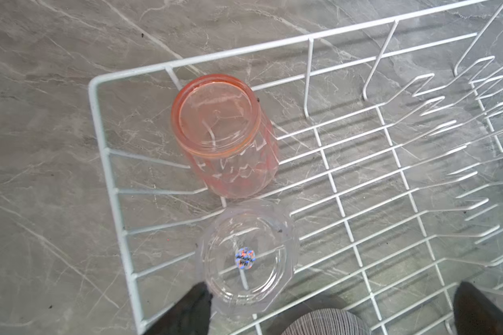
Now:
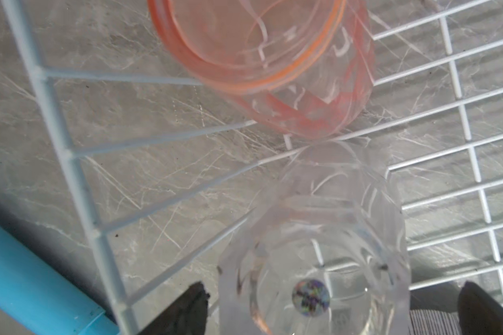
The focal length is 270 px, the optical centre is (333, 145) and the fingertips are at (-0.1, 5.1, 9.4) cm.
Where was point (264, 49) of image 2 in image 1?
[216, 141]
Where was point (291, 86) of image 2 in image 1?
[232, 160]
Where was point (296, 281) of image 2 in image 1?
[236, 250]
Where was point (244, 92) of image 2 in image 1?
[210, 158]
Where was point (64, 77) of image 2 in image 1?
[31, 168]
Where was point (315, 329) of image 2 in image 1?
[247, 277]
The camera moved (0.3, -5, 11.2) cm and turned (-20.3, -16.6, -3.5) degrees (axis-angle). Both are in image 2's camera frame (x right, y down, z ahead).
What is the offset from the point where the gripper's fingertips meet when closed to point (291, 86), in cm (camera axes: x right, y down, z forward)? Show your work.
Same point in image 1: (232, 160)
Lens distortion: small, but non-square pixels can throw off triangulation
Estimated depth ≈ 8.7 cm
Right of the camera = (x − centre x) × depth / focal length = (291 − 333) × 8.7 / 270 = -1.4 cm
Down from the camera = (y − centre y) × depth / focal length = (86 − 145) × 8.7 / 270 = -1.9 cm
From the fingertips = (right, down, depth) − fingertips = (-1.4, -1.9, 8.7) − (-0.1, 5.1, 9.4) = (-1.3, -7.0, -0.7) cm
Is that point where the fingertips would close? no
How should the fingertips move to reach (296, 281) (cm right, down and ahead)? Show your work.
Same point in image 1: (236, 250)
Lens distortion: small
With the camera's turn undone = (236, 250) rotated by (20.3, 16.6, 3.5) degrees = (319, 143)
Disparity in y = 143 − 281 = -138 px
Pixels from centre = 143 − 145 = -2 px
Depth = (focal length × move down − pixels from centre × move ahead) / disparity = (270 × (-5) − (-2) × 11.2) / (-138) = (-1350 − (-22.4)) / (-138) = -1327.6 / (-138) = 9.6 cm
Right of the camera ≈ -1.3 cm
Down from the camera ≈ 4.5 cm
From the fingertips = (right, down, depth) − fingertips = (-1.3, 4.5, 9.6) − (-0.1, 5.1, 9.4) = (-1.2, -0.6, 0.2) cm
Is that point where the fingertips would close? yes
